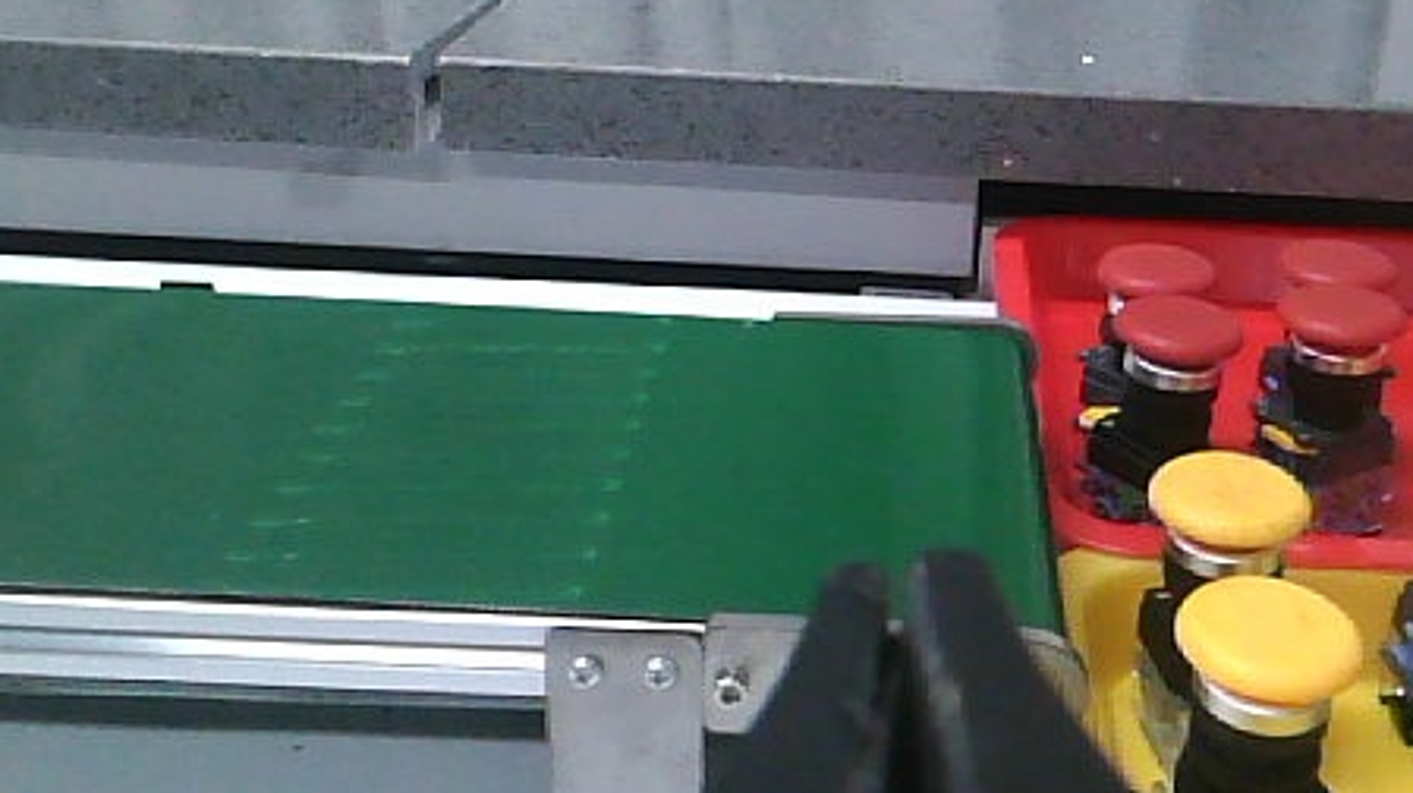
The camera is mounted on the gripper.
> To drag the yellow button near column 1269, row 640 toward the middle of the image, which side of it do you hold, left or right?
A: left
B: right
A: left
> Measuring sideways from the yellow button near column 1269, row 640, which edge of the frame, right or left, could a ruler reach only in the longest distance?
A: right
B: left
B: left
